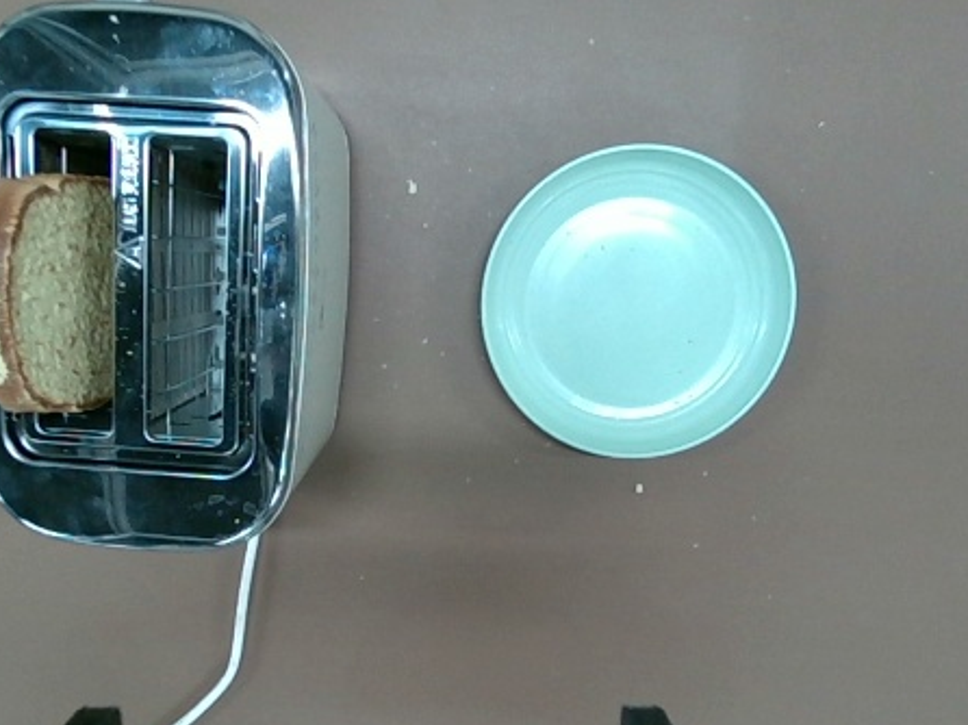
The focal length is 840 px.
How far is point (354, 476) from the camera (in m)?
0.580
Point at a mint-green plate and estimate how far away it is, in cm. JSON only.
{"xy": [641, 283], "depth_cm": 54.6}
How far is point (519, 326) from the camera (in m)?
0.550
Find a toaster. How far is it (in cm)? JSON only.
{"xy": [220, 153], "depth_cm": 37.5}
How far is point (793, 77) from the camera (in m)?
0.526
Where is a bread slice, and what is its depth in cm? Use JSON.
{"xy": [42, 257], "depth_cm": 35.2}
